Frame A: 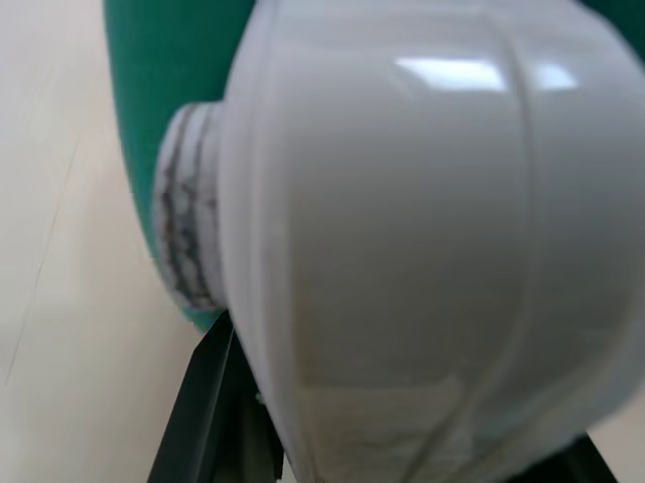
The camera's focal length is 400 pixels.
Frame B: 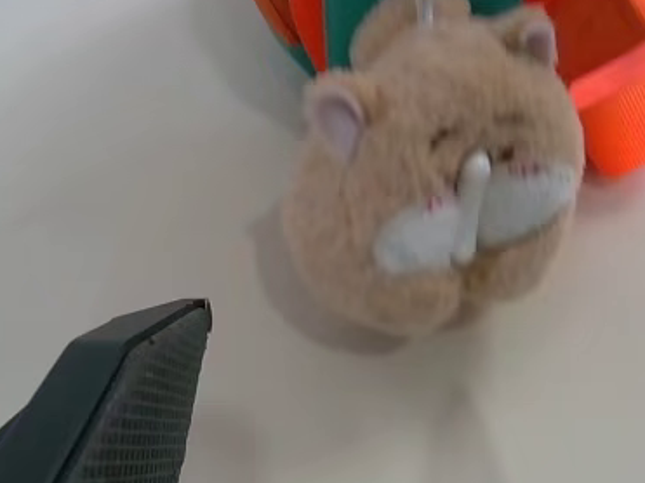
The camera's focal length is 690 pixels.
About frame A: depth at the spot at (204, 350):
2.6 inches
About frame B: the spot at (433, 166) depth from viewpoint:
5.3 inches
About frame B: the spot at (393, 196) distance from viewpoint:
5.4 inches
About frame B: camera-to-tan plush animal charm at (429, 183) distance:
5.4 inches
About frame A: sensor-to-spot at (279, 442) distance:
2.7 inches
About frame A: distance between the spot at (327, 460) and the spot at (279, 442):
0.4 inches
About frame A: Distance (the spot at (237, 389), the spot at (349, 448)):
0.8 inches
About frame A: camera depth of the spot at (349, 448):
2.4 inches
